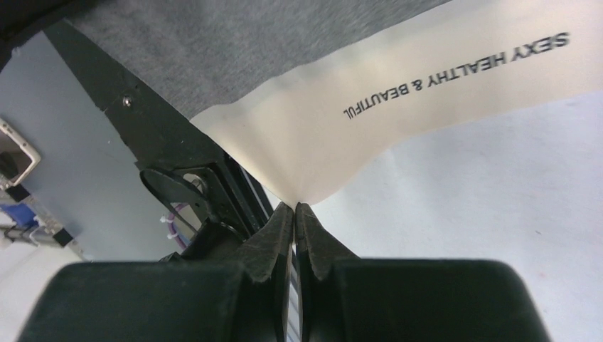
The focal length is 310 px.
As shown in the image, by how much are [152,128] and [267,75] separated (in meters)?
0.210

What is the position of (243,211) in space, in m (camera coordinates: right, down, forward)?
(-0.061, 0.044, 0.339)

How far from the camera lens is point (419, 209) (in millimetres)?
250

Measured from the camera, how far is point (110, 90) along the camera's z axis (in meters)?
0.307

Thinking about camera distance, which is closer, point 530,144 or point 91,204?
point 530,144

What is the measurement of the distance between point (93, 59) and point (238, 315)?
0.340m

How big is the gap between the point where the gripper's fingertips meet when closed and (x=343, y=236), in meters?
0.170

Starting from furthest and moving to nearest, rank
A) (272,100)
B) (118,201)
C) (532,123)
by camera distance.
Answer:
(118,201) → (532,123) → (272,100)

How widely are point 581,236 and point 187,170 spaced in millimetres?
345

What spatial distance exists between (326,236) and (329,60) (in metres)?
0.099

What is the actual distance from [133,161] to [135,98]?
0.099 m

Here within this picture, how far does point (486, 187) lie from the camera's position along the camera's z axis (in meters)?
0.216

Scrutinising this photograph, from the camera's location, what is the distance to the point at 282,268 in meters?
0.076

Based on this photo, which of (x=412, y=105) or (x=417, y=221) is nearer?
(x=412, y=105)

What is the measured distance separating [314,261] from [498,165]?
0.182 meters

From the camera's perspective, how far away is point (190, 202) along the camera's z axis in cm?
36.9

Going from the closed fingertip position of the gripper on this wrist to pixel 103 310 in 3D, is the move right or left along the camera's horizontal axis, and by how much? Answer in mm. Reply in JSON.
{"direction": "left", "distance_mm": 16}

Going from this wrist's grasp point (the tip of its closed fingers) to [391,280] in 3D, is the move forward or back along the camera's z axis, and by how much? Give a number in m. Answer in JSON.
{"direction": "back", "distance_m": 0.117}

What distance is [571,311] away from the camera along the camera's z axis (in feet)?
0.821

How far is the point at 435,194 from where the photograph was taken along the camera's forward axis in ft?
0.774

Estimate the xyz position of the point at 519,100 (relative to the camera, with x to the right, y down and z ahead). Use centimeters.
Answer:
(12.6, -4.0, 17.4)

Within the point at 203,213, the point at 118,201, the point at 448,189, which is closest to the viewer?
the point at 448,189

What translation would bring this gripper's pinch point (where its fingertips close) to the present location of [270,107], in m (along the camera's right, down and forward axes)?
(-0.012, -0.050, 0.010)

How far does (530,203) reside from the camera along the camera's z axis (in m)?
0.210

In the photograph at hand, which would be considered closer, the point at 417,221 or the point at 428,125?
the point at 428,125

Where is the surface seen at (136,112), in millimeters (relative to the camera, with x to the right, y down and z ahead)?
(-165, -59, 312)

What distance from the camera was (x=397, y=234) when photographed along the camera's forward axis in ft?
0.903
